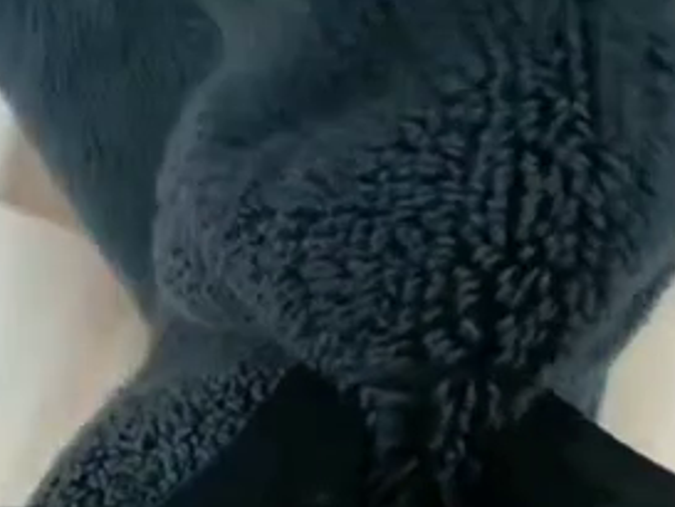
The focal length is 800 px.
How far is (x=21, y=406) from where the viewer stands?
22.2 cm

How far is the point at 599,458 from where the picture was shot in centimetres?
6.8

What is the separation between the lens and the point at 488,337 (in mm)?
90

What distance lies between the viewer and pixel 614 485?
6.4 cm

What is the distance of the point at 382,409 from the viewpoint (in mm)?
83

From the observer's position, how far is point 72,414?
8.83 inches

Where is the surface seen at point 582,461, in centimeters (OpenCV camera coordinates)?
(2.0, 1.7, 6.8)

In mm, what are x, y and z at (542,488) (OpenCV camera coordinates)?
(16, 18, 64)

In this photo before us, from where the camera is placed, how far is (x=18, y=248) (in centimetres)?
21.5

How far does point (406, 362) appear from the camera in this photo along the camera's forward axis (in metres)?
0.088

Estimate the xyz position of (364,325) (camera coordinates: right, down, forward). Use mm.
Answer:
(3, 8, 93)

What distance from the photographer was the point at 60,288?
21.8 centimetres
